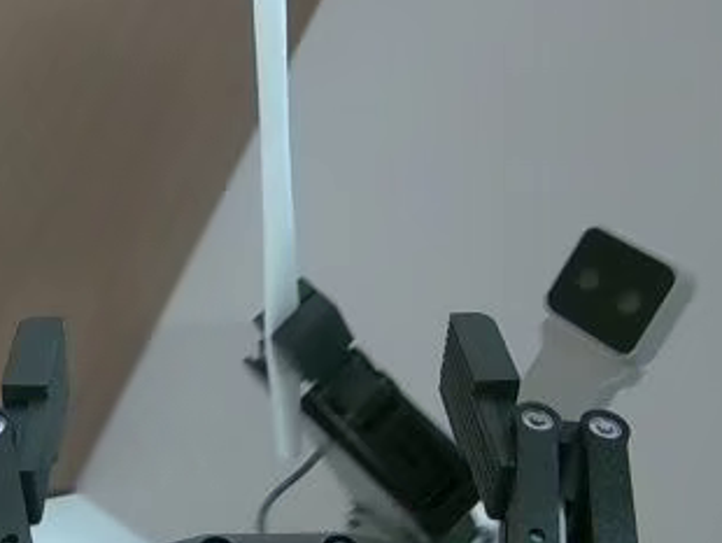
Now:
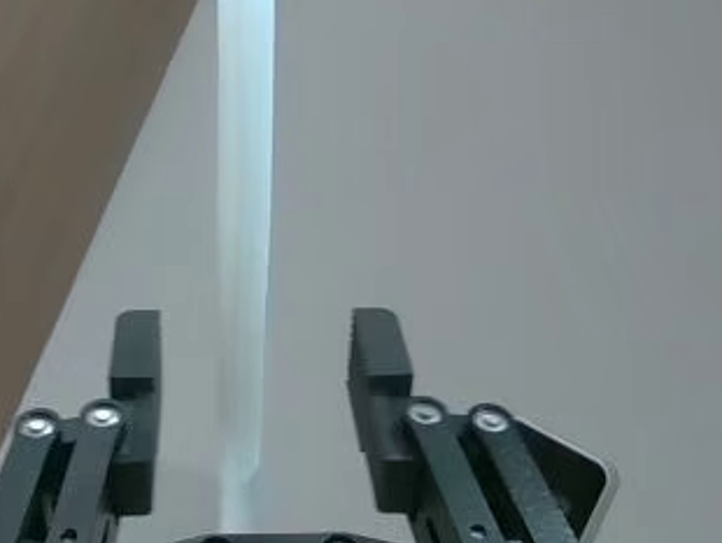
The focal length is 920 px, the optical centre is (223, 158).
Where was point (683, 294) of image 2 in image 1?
out of view
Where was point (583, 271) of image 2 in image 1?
out of view
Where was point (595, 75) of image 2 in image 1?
out of view
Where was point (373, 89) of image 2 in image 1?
out of view
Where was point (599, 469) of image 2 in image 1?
[671, 269]
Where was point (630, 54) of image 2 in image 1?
out of view
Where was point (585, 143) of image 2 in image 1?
out of view
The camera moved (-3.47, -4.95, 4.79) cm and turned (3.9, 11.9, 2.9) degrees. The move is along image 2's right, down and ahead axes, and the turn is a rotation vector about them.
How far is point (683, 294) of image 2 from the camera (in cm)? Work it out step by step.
In image 1: out of view, so can't triangulate
Depth ~ 76.4 cm
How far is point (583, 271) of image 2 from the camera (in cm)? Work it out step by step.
In image 1: out of view, so can't triangulate
Depth ~ 78.9 cm
